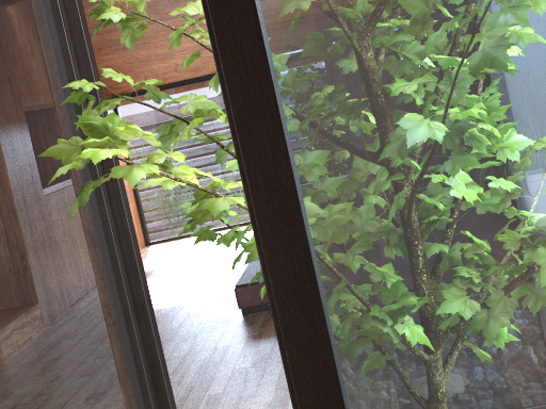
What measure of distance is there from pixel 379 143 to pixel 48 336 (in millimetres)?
1714

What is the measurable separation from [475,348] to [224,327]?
182 inches

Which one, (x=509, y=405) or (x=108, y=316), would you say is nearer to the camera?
(x=509, y=405)

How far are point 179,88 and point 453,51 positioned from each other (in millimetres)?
8648

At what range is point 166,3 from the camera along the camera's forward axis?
822cm

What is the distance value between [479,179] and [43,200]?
1862 mm

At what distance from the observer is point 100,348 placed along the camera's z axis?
282 cm

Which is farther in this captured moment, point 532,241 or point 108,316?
point 108,316

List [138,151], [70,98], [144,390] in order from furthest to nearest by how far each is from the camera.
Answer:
[138,151] > [144,390] > [70,98]

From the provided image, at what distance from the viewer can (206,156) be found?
9495mm

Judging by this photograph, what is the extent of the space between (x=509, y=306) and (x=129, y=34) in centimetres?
177

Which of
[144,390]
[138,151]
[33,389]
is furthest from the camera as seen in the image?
[138,151]

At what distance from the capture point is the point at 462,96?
0.91 metres

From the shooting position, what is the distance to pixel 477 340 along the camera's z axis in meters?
0.94

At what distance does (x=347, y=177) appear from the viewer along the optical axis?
3.06 feet

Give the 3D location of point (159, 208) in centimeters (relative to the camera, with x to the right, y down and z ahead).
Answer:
(-115, 3, 963)

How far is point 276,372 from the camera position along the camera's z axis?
174 inches

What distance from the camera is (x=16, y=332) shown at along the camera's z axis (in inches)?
89.3

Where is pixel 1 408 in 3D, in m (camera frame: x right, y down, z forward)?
(-0.59, 0.44, 2.12)

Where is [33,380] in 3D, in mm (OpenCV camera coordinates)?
(-570, 419, 2312)

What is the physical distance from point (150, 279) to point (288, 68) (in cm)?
684

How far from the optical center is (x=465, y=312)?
0.94m

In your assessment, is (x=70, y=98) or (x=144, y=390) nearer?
(x=70, y=98)
